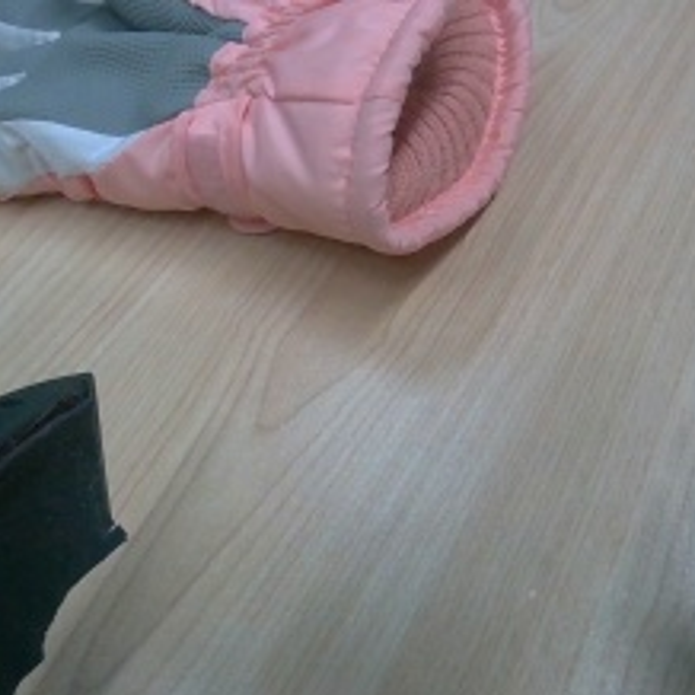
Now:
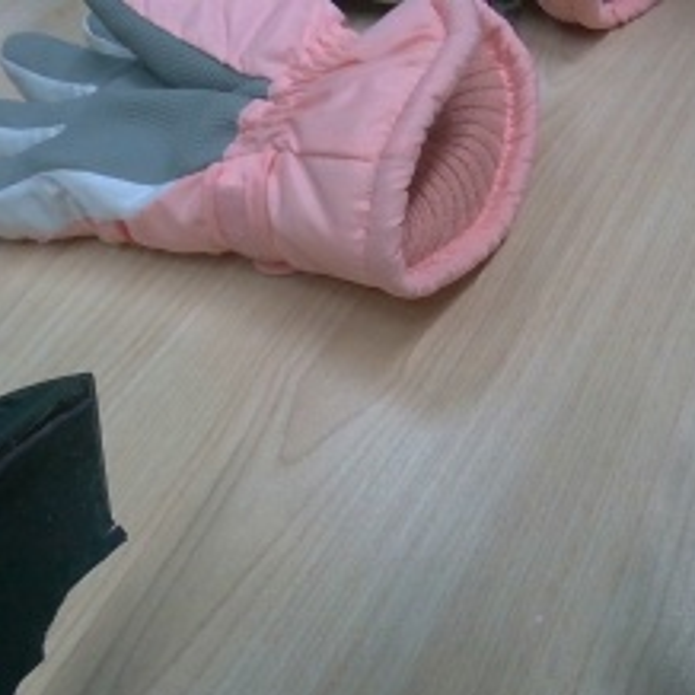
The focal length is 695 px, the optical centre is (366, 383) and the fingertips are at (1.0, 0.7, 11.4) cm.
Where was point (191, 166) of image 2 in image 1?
[161, 115]
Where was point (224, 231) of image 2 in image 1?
[197, 184]
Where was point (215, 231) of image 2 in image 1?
[186, 185]
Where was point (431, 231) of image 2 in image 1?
[418, 183]
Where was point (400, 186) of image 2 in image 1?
[384, 131]
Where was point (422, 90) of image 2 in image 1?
[408, 26]
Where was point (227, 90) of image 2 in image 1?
[199, 33]
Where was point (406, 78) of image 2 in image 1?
[391, 14]
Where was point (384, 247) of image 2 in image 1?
[367, 197]
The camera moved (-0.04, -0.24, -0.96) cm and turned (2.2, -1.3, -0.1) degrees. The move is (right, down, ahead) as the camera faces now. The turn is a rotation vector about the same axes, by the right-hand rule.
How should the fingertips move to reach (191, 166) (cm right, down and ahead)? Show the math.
Same point in image 1: (161, 115)
Lens distortion: small
Without the rotation = (161, 115) rotated by (-2.2, 1.3, 0.1) degrees = (181, 146)
Shift in y = 146 − 166 = -20 px
Pixels from centre = 146 − 383 = -237 px
Depth = (focal length × move down − pixels from centre × move ahead) / shift = (695 × (-0.24) − (-237) × (-0.96)) / (-20) = (-166.8 − 227.52) / (-20) = -394.32 / (-20) = 19.7 cm
Right of the camera = (x − centre x) × depth / focal length = (191 − 366) × 19.7 / 695 = -5.0 cm
Down from the camera = (y − centre y) × depth / focal length = (166 − 383) × 19.7 / 695 = -6.2 cm
From the fingertips = (right, down, depth) − fingertips = (-5.0, -6.2, 19.7) − (1.0, 0.7, 11.4) = (-6.0, -6.9, 8.3) cm
Between the fingers? no
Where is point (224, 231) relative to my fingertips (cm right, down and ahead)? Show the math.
Same point in image 1: (197, 184)
Lens distortion: small
Without the rotation = (197, 184) rotated by (-2.2, 1.3, 0.1) degrees = (216, 213)
Shift in y = 213 − 231 = -18 px
Pixels from centre = 213 − 383 = -170 px
Depth = (focal length × move down − pixels from centre × move ahead) / shift = (695 × (-0.24) − (-170) × (-0.96)) / (-18) = (-166.8 − 163.2) / (-18) = -330 / (-18) = 18.3 cm
Right of the camera = (x − centre x) × depth / focal length = (224 − 366) × 18.3 / 695 = -3.7 cm
Down from the camera = (y − centre y) × depth / focal length = (231 − 383) × 18.3 / 695 = -4.0 cm
From the fingertips = (right, down, depth) − fingertips = (-3.7, -4.0, 18.3) − (1.0, 0.7, 11.4) = (-4.7, -4.7, 6.9) cm
Between the fingers? no
